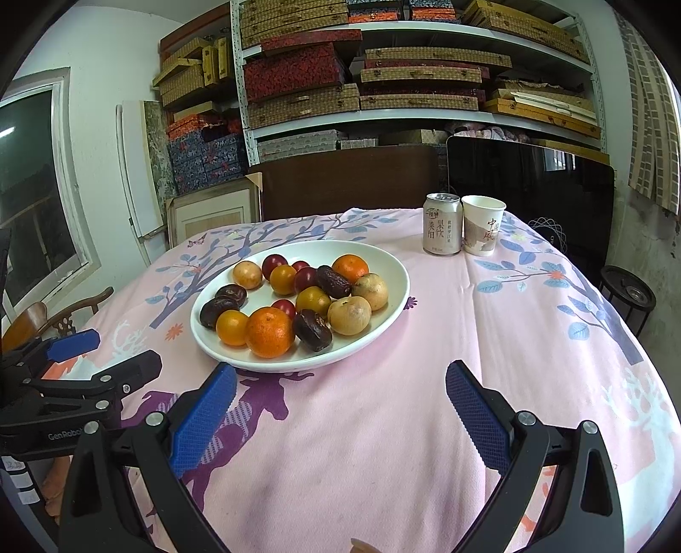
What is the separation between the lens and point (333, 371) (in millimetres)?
225

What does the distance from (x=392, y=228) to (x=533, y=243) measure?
0.276 m

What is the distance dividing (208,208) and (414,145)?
3.468 feet

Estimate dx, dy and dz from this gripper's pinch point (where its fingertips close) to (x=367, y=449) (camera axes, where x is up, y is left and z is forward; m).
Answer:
(-0.075, -0.016, 0.030)

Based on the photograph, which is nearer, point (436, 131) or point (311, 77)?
point (311, 77)

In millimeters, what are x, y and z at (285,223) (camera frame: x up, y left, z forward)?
(156, 132, 593)

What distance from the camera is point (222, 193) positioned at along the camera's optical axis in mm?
1171

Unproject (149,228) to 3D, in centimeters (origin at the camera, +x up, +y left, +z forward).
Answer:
(36.0, 111.4, 118.4)

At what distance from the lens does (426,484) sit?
0.419 feet

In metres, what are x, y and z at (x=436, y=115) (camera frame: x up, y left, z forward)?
(0.765, -0.409, 0.907)

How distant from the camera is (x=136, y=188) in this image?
103.9 centimetres

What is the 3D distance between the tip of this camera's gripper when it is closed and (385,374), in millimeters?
101

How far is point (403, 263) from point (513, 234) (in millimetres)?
241

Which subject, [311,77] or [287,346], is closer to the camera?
[287,346]

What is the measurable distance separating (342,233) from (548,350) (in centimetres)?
40.4

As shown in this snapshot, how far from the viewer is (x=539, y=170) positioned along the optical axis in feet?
2.635

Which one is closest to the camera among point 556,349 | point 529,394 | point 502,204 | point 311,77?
point 529,394

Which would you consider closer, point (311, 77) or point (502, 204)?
point (502, 204)

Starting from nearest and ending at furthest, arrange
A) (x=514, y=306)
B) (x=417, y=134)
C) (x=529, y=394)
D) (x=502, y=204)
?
(x=529, y=394) < (x=514, y=306) < (x=502, y=204) < (x=417, y=134)

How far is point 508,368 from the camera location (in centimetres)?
18.9

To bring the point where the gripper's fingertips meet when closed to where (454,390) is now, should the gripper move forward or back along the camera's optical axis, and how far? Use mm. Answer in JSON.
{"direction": "back", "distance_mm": 36}

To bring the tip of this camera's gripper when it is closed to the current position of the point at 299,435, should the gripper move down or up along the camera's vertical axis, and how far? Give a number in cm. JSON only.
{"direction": "down", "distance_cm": 7.2}

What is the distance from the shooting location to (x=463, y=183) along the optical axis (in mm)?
930

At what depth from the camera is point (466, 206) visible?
34.8cm

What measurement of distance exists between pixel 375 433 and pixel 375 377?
2.17 inches

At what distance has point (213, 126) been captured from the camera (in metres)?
1.210

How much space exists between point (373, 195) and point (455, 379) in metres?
1.105
